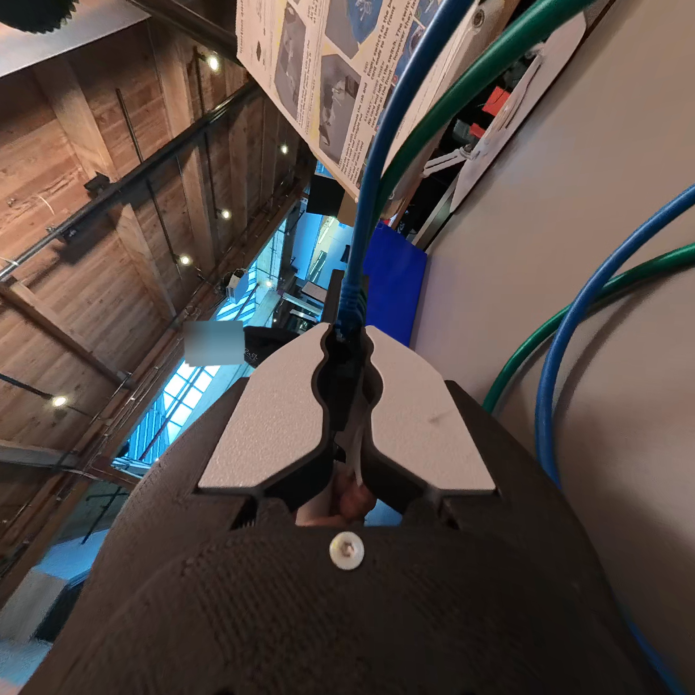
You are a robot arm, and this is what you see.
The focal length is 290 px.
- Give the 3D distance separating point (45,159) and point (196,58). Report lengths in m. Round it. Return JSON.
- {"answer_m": 2.2}
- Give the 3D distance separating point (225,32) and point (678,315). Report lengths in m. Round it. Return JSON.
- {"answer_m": 1.1}
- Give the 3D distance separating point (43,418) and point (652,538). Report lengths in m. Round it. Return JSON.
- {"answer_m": 5.3}
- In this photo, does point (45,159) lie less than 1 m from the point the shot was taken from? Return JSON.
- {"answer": false}
